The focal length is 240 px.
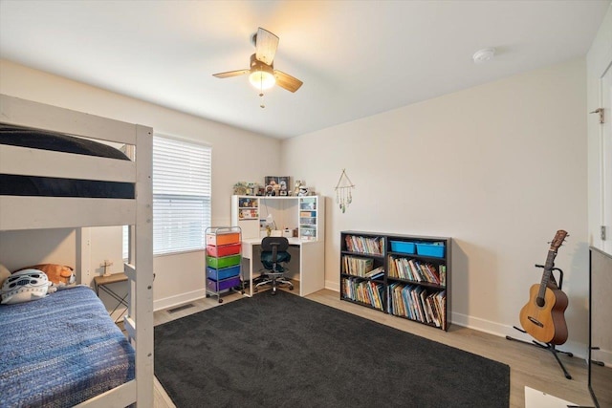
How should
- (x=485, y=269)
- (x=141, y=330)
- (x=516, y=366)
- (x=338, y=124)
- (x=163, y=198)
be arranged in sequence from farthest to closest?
(x=338, y=124), (x=163, y=198), (x=485, y=269), (x=516, y=366), (x=141, y=330)

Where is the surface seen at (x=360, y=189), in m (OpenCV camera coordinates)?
(0.79, -0.21, 3.52)

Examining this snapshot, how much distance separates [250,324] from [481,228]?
8.67ft

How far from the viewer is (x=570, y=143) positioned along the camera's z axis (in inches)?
83.7

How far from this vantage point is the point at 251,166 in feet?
13.6

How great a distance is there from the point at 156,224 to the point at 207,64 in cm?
204

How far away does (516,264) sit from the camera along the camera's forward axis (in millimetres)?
2350

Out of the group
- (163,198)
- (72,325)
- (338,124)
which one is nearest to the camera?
(72,325)

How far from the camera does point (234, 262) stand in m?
3.50

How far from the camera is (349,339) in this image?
2334 mm

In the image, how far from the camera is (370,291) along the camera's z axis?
10.1 feet

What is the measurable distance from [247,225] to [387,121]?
2.56 metres

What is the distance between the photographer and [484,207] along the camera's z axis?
2529mm

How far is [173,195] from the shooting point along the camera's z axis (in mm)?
3258

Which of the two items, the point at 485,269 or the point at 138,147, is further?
the point at 485,269

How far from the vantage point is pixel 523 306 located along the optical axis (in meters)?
2.31

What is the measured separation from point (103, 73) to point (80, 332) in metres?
2.30

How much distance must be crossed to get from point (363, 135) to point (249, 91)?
169 cm

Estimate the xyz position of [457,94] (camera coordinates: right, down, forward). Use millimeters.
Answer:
(1674, -1215, 2701)

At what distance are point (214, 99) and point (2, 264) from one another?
2.45m

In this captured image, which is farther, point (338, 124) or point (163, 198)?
point (338, 124)

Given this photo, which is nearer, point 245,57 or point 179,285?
point 245,57

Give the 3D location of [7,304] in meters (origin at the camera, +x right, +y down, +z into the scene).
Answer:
(-2.17, 0.73, 1.78)
